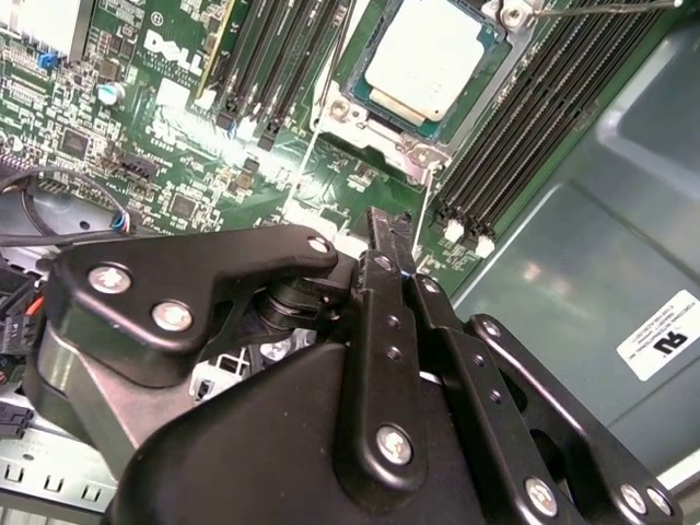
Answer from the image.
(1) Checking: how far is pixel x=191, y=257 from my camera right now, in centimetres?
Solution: 8.6 cm
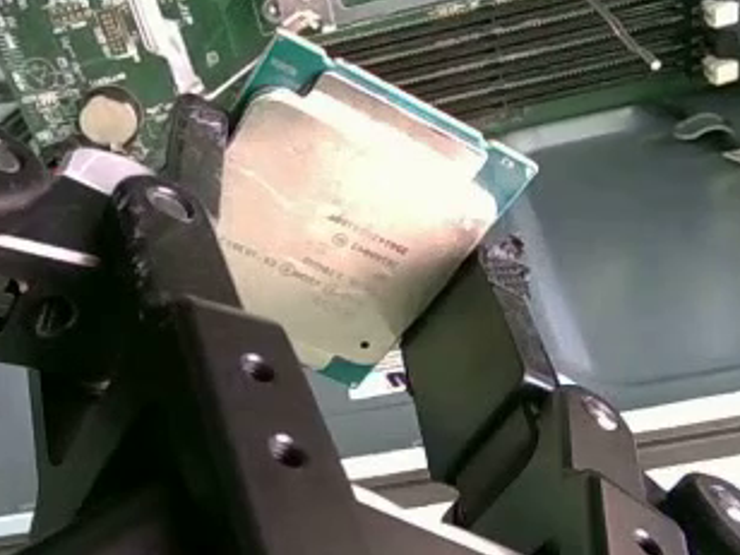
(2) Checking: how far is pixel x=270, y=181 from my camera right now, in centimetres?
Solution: 14.1 cm
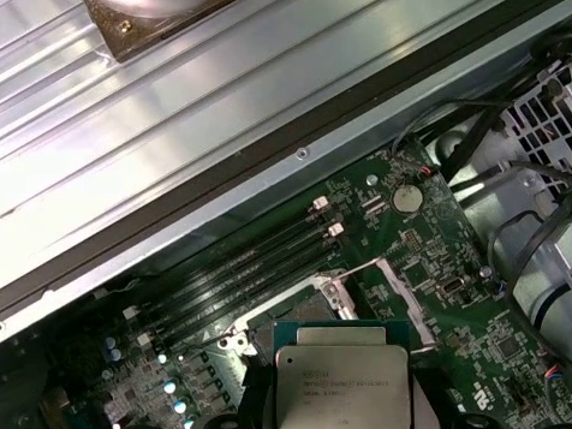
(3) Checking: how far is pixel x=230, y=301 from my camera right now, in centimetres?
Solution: 33.4 cm
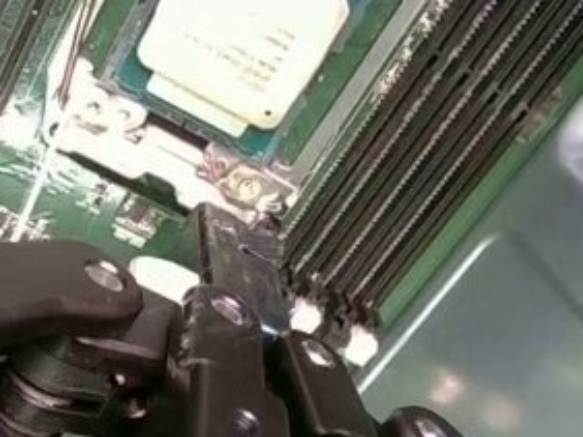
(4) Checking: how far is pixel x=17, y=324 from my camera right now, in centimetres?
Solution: 9.3 cm
